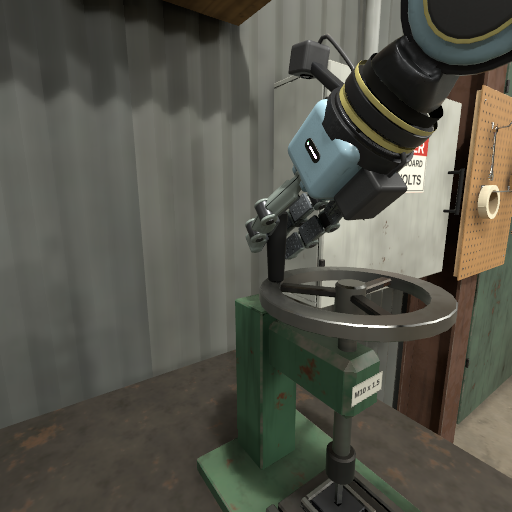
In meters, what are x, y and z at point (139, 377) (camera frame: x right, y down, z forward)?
(-0.265, 0.277, 0.721)

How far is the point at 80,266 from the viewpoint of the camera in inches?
24.33

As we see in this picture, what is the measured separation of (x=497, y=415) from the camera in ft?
5.893

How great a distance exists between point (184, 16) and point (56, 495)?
837 millimetres

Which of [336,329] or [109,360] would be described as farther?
[109,360]

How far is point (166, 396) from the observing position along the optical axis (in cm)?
59.6

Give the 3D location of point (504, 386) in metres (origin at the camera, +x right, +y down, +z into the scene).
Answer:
(1.616, 0.849, 2.059)

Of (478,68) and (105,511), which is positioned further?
(105,511)

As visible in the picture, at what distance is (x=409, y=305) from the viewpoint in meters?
1.343

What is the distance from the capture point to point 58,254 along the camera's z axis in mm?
600

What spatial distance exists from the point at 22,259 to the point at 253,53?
66.9cm

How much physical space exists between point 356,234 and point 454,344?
78.5cm

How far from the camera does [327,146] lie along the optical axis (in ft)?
0.666

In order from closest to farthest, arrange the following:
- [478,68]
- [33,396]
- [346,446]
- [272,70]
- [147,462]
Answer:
[478,68] < [346,446] < [147,462] < [33,396] < [272,70]

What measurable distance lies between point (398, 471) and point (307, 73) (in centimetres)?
50.3

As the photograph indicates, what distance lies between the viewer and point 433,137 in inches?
36.16

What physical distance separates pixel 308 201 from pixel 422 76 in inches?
6.24

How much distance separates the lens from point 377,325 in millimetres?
213

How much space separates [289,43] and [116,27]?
433 mm

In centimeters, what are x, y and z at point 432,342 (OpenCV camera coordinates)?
(75.1, 36.8, 134.7)

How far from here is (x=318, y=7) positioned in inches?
33.07

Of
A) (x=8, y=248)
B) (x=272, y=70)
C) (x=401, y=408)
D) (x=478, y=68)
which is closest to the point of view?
(x=478, y=68)

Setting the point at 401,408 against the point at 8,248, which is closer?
the point at 8,248
